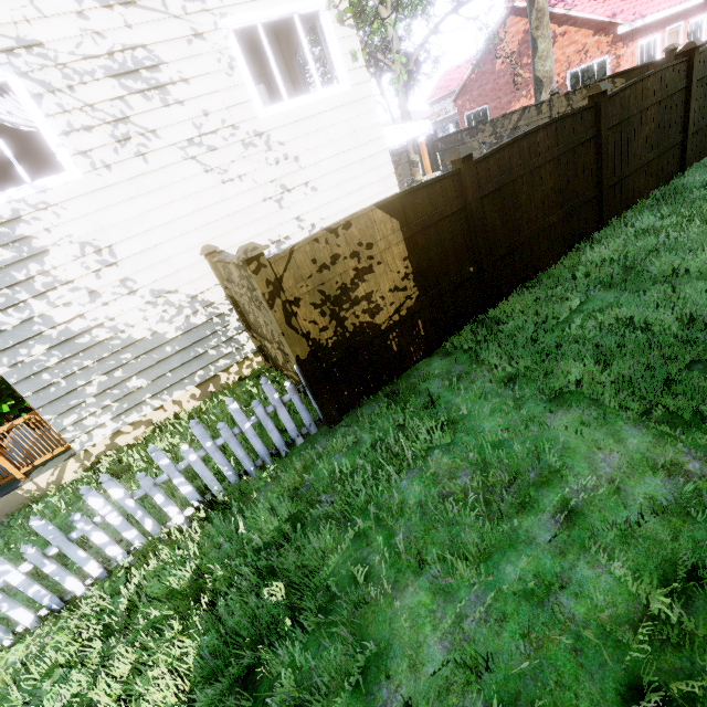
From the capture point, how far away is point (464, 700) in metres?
2.15

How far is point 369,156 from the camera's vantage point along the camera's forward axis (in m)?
7.48

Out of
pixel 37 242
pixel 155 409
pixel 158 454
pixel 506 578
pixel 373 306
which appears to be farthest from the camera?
pixel 155 409

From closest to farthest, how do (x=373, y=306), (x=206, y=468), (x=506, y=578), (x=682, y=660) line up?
(x=682, y=660) → (x=506, y=578) → (x=206, y=468) → (x=373, y=306)

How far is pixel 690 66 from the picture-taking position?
23.7 ft

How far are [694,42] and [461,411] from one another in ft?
30.4

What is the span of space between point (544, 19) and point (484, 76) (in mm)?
8877

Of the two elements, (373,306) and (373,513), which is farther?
(373,306)

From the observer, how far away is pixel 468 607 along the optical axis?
255 cm

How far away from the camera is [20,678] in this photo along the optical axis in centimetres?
329

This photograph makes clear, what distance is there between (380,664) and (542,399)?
2.95 metres

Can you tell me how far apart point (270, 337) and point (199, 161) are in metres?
3.25

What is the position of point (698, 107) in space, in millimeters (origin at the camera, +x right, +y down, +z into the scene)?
(7721, -5497, 7906)

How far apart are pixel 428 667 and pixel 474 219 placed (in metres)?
5.15

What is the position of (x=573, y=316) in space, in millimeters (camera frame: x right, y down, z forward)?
(3166, -532, 5078)

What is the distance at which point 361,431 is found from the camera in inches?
180

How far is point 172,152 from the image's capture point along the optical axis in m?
5.74

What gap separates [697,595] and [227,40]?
8.55 metres

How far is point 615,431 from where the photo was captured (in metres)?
3.32

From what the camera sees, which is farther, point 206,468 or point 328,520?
point 206,468

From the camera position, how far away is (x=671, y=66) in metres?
6.96

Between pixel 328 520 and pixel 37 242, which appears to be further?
pixel 37 242

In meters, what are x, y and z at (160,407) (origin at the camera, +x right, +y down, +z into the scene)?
(-3.61, 1.00, 6.61)
